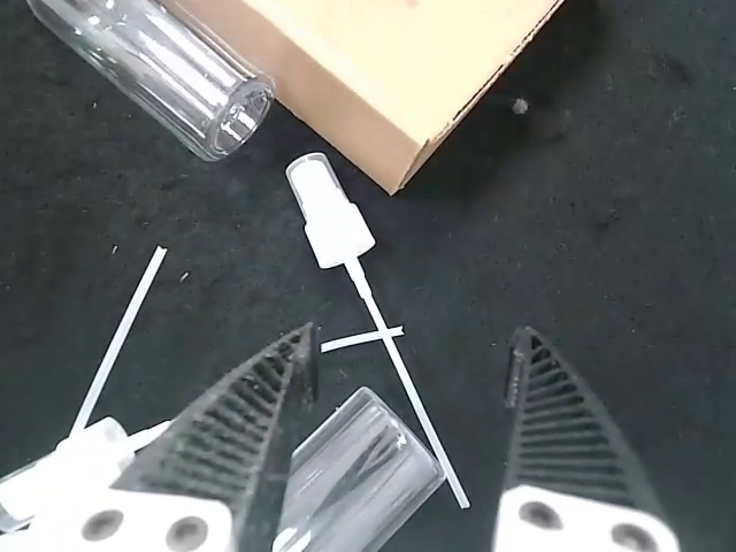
Can you estimate how far the spot at (592, 178) is from the spot at (388, 515)? Report lengths in centimeters. A rough figure will do. Answer: 16 centimeters
I want the one farther from the camera, the spot at (501, 414) or the spot at (531, 464). Answer: the spot at (501, 414)
From where this photo was taken, how far away is the spot at (388, 515)? Report lengths in centimeters. A rough figure will do. Answer: 19 centimeters
farther from camera: the spot at (321, 519) than the spot at (592, 178)? Answer: no
What's the camera depth reading for the spot at (506, 315)? Report lengths in centimeters. A rough figure will do. Answer: 21 centimeters
Checking: how far is the spot at (698, 531) from my camera right now? Report lengths in centimeters. A rough figure will do. Answer: 21 centimeters
